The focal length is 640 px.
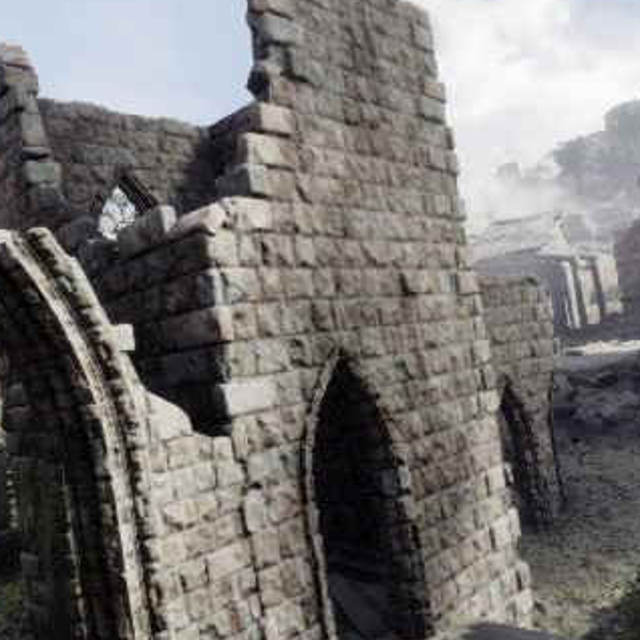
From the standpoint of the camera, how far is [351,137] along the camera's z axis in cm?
941

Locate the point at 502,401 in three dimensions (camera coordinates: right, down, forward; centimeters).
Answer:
(387, 179, 1470)

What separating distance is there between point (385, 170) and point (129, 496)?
6.38 m

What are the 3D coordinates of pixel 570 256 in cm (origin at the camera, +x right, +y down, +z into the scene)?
(1555, -398, 4368)

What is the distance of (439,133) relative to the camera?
37.6 ft

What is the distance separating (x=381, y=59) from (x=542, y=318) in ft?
27.4

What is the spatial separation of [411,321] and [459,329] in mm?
1405

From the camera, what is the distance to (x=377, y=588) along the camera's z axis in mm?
11127

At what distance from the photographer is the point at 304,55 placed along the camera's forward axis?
343 inches

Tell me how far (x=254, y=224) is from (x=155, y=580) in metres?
4.02

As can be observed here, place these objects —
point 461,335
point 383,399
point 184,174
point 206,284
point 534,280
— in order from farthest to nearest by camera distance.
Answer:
1. point 534,280
2. point 184,174
3. point 461,335
4. point 383,399
5. point 206,284

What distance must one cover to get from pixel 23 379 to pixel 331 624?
15.0ft

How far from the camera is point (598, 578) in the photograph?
1294 centimetres

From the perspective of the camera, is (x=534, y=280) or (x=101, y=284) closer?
(x=101, y=284)

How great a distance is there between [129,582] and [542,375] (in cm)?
1249

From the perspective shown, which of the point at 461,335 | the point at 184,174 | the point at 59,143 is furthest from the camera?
the point at 184,174

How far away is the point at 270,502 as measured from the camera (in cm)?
709

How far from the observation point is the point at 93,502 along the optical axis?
5.57m

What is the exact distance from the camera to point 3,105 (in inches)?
384

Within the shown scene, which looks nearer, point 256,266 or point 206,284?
point 206,284

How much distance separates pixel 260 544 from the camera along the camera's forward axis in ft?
22.5

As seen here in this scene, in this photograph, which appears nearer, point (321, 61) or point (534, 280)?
point (321, 61)

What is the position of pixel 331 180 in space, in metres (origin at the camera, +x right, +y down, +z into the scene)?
(0.10, -1.89, 8.89)
